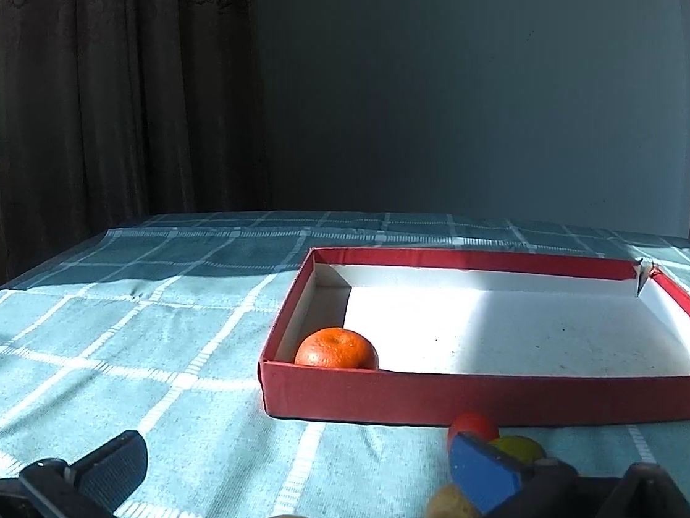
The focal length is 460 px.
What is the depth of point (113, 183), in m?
0.87
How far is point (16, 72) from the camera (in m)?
0.69
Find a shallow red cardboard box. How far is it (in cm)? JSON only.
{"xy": [519, 339], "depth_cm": 29.8}
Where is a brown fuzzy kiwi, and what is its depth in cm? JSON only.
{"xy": [450, 509], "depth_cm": 15.1}
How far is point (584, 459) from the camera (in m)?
0.19
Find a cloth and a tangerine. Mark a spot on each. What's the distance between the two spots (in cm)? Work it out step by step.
Cloth: at (144, 328), depth ~ 34.6 cm
Tangerine: at (333, 347), depth ~ 23.7 cm
Gap across the image ~ 13.9 cm
Depth gap = 34.6 - 23.7 = 10.9 cm
Straight-line distance = sqrt(gap across the image**2 + depth gap**2) = sqrt(13.9**2 + 10.9**2) = 17.7 cm
